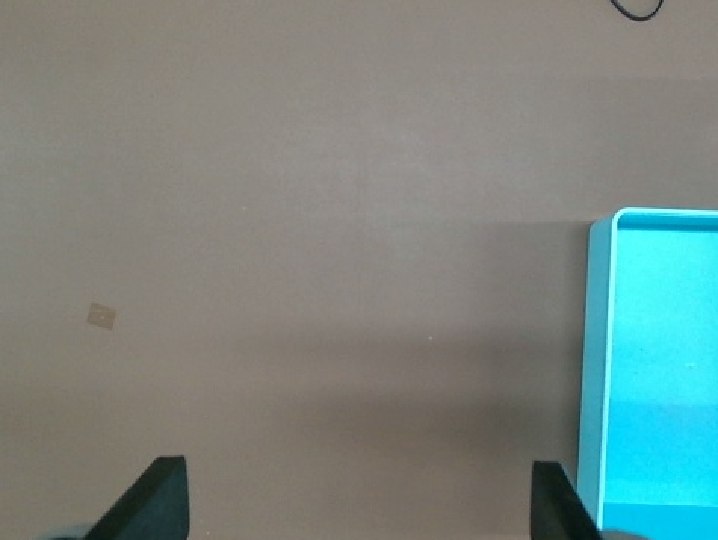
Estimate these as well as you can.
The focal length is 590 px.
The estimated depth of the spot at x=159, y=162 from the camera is 0.635 m.
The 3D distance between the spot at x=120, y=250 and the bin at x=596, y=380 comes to 0.507 m.
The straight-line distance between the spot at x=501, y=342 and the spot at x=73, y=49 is 0.549 m.
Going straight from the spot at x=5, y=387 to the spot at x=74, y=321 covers 0.108 m.
